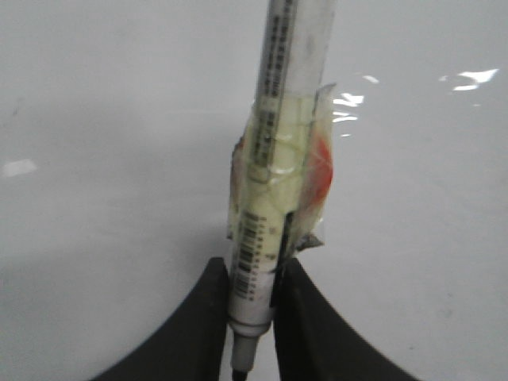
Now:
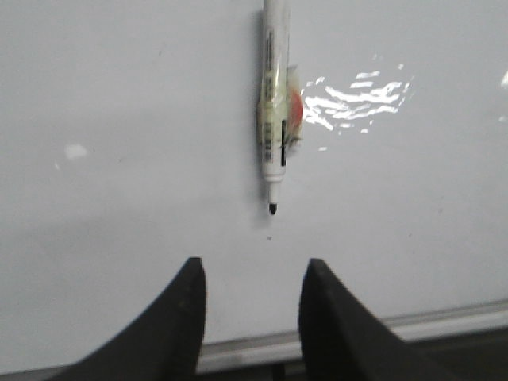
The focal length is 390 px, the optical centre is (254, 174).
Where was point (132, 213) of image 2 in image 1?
out of view
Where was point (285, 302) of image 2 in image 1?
out of view
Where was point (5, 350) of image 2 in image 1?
out of view
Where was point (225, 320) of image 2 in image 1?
out of view
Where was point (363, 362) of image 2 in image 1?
on the gripper
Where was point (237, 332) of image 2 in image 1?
out of view
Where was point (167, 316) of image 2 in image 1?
on the gripper
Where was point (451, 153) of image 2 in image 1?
[460, 234]
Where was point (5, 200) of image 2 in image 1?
out of view
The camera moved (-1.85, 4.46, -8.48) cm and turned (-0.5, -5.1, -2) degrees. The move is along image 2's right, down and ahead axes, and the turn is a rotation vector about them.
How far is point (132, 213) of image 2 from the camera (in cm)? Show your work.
In image 1: out of view, so can't triangulate
Estimated depth ≈ 26.2 cm
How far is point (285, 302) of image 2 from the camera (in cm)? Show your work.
In image 1: out of view, so can't triangulate
Estimated depth ≈ 27.6 cm
